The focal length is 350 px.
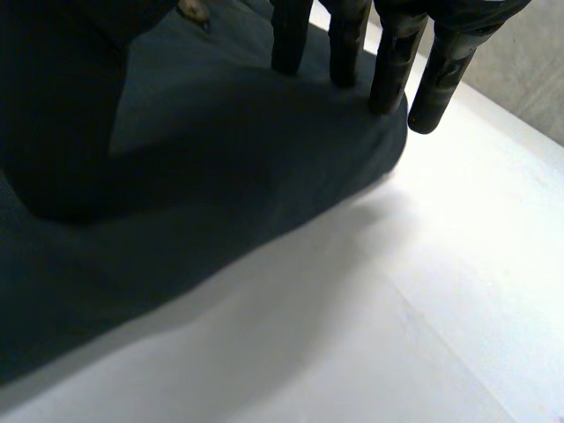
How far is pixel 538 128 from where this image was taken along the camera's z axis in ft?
1.81

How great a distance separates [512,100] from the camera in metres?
0.57

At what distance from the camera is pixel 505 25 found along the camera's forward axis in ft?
1.84

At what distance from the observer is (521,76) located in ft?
1.83

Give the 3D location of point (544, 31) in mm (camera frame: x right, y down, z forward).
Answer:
(404, -270, 525)

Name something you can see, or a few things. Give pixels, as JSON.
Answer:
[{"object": "shorts", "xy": [221, 159]}]

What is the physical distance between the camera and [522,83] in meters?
0.56

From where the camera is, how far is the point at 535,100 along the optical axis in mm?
549

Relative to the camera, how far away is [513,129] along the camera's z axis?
1.620ft

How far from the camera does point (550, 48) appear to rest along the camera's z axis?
1.718ft
